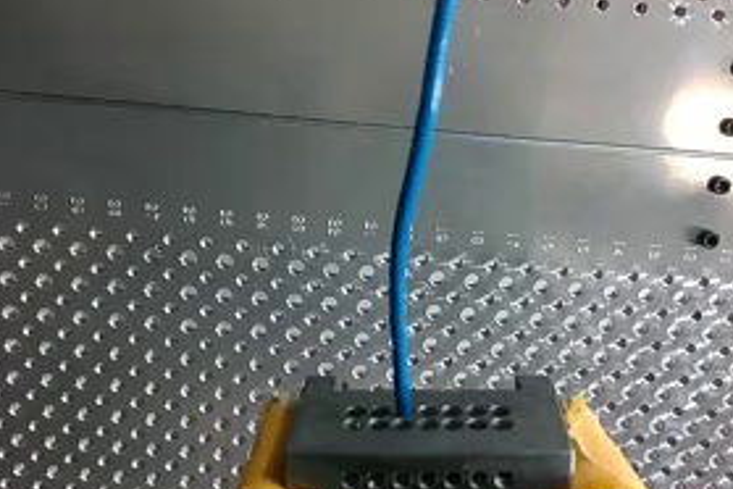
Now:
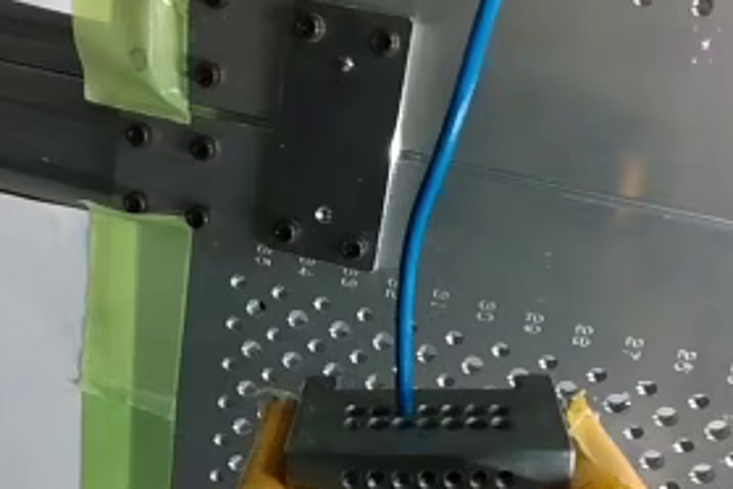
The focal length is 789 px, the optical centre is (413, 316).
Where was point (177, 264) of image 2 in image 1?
out of view
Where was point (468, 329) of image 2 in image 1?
[31, 218]
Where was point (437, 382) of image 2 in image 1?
[19, 264]
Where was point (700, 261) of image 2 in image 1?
[177, 138]
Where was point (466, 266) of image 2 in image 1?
[16, 168]
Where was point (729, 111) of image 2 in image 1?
[163, 28]
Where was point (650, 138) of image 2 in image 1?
[118, 53]
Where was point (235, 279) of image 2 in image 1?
out of view
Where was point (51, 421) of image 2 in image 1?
out of view
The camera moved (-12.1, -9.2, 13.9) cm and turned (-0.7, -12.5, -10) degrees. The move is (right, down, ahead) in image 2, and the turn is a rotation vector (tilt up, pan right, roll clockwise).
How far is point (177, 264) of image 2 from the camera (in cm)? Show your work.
Match in image 1: out of view, so can't triangulate
Depth ~ 35.5 cm
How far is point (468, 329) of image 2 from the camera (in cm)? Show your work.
Match in image 1: (31, 218)
Lens distortion: small
With the camera's turn undone = (31, 218) rotated by (0.7, 12.5, 10) degrees = (246, 170)
Parallax in x = 246 - 468 = -222 px
Pixels from centre = 246 - 413 = -167 px
Depth = (focal length * move right - pixels from centre * move ahead) / parallax = (789 * (-12.1) - (-167) * 13.9) / (-222) = (-9546.9 - (-2321.3)) / (-222) = -7225.6 / (-222) = 32.5 cm
